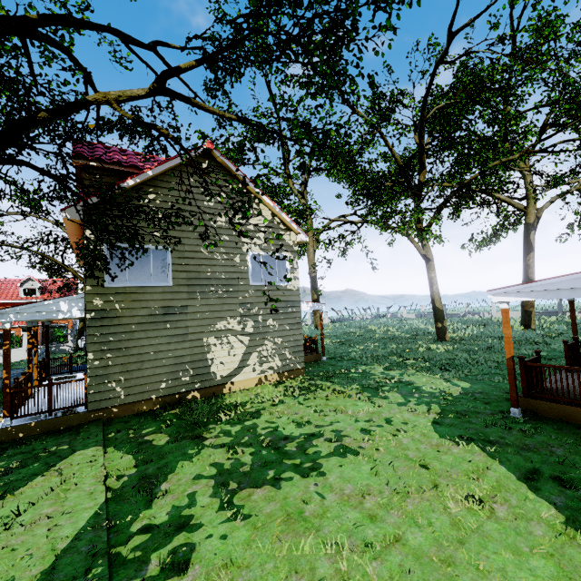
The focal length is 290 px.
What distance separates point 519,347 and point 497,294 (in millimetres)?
11440

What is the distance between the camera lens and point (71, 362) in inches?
580

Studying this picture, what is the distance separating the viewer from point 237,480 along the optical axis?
526 centimetres

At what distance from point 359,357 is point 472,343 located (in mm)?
7815

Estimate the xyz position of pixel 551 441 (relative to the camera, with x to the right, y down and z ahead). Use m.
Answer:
(5.32, 3.08, 5.92)

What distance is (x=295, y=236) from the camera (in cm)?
1343

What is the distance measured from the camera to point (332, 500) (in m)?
4.55

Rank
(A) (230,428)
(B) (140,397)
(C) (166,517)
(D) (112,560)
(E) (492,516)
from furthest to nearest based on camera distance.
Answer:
1. (B) (140,397)
2. (A) (230,428)
3. (C) (166,517)
4. (E) (492,516)
5. (D) (112,560)

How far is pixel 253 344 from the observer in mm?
11789

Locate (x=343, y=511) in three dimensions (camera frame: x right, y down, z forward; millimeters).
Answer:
(786, 3273, 4301)

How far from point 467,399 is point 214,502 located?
7.60 meters

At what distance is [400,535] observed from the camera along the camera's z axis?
3.80 meters

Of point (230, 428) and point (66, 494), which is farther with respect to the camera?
point (230, 428)

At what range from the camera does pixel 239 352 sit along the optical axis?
11.4m

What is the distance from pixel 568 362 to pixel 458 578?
31.7ft

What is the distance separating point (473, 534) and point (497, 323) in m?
29.5

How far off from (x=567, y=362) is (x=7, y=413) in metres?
16.8

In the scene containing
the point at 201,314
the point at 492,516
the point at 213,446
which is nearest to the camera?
the point at 492,516

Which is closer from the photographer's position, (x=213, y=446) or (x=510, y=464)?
(x=510, y=464)

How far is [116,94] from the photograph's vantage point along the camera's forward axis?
4.55 metres

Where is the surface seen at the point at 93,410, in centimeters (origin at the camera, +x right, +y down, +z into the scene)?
(-592, 362, 875)

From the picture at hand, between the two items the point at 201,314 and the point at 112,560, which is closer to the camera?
the point at 112,560

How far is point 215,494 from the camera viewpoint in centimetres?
490
